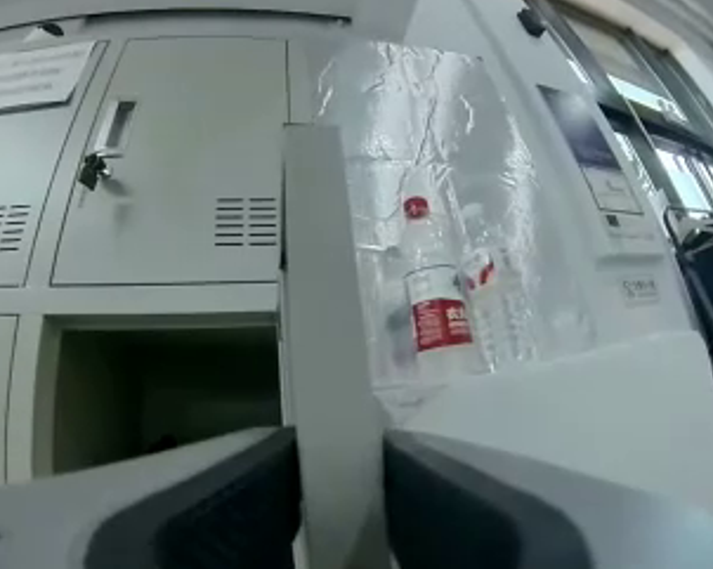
Input: Along the viewing direction, how far away is the spot at pixel (301, 107)? Roughly is fine.
Output: around 45 cm
Input: Depth order question: does the spot at pixel (466, 369) come after the spot at pixel (624, 114) going away from the camera? (yes/no)
Output: no
Input: How far does the camera sit from the spot at pixel (520, 246)? Roughly is fine.
Output: around 52 cm
Input: How far is the spot at pixel (168, 277) from where the picture was taken? Roughly is fine.
Output: around 33 cm
Input: the depth at the spot at pixel (34, 336)? Roughly is fine.
Output: around 28 cm
